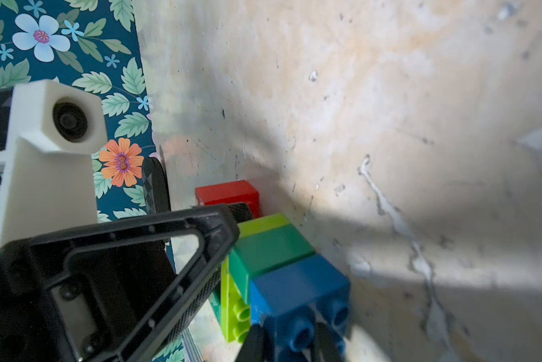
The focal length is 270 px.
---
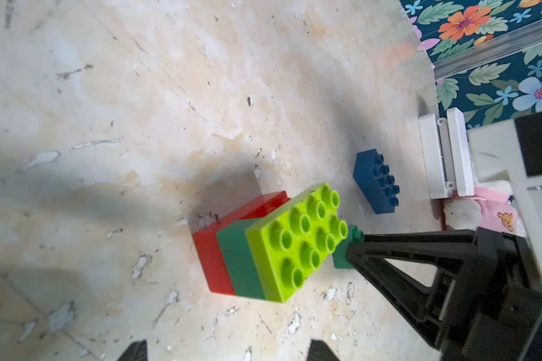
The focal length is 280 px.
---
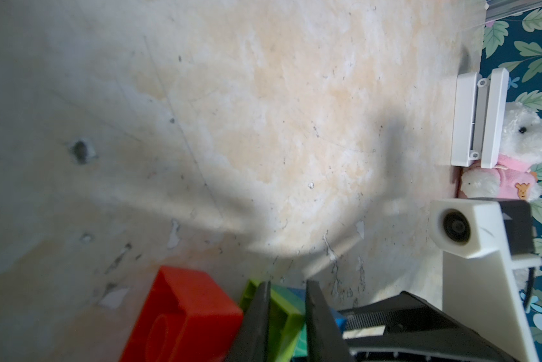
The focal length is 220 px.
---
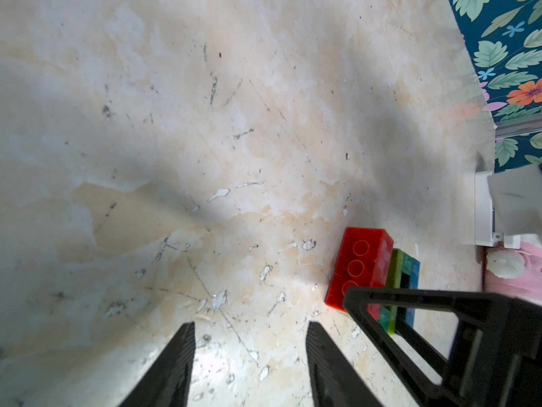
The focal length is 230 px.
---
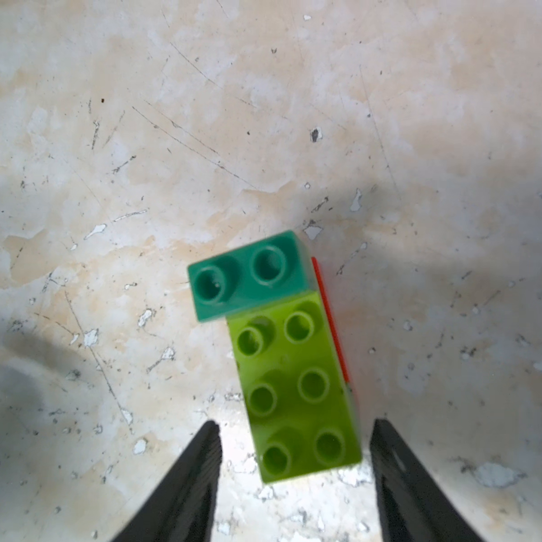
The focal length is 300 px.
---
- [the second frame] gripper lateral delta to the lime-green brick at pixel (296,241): 3 cm to the right
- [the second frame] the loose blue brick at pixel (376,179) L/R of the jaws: right
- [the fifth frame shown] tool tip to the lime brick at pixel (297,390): 2 cm
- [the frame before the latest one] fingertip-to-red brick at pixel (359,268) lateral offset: 8 cm to the right
